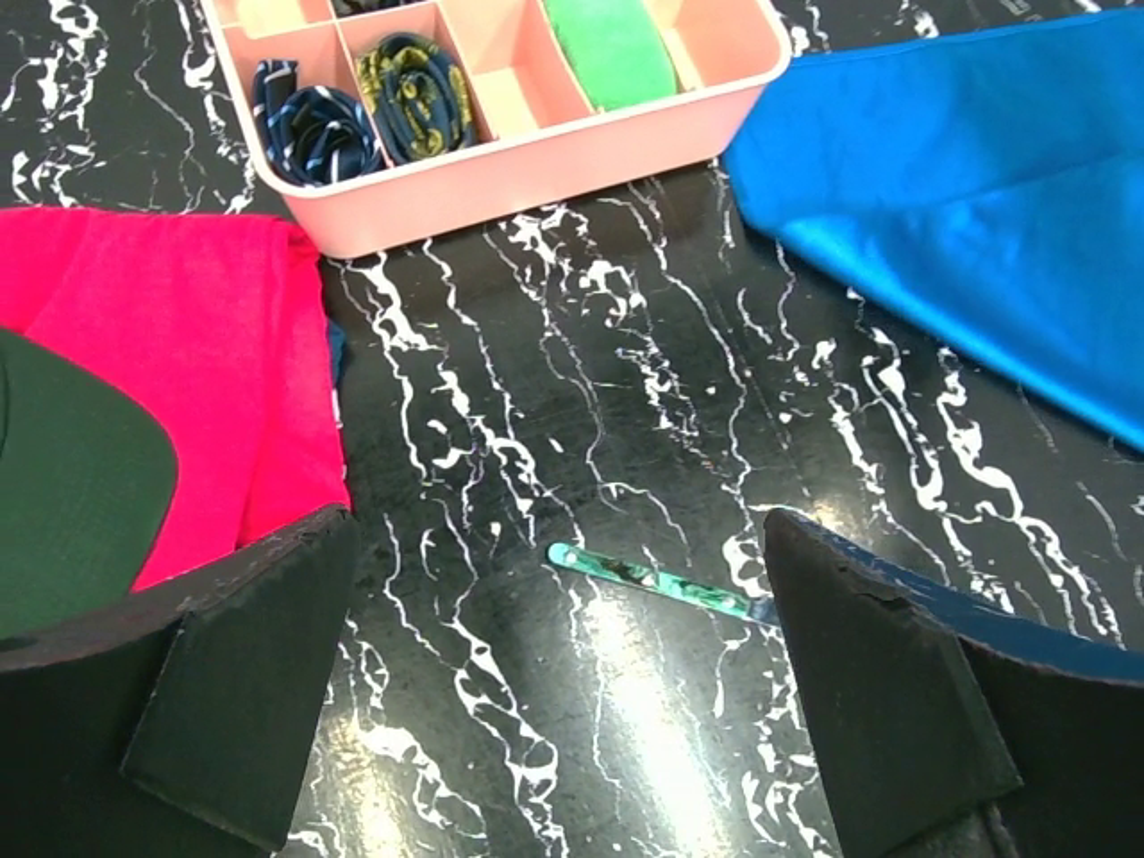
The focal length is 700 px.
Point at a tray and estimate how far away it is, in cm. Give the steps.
Position in the image: (549, 151)
Opposite edges: (242, 128), (735, 128)
Apparent size = 735 - 242 = 493 px
Actual size ≈ 28.5 cm
Depth = focal length × actual size / apparent size = 700 × 28.5 / 493 = 40.5 cm
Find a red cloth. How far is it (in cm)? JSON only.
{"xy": [192, 311], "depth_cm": 36.6}
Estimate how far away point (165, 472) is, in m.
0.34
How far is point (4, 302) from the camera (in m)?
0.35
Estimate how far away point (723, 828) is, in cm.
36.2
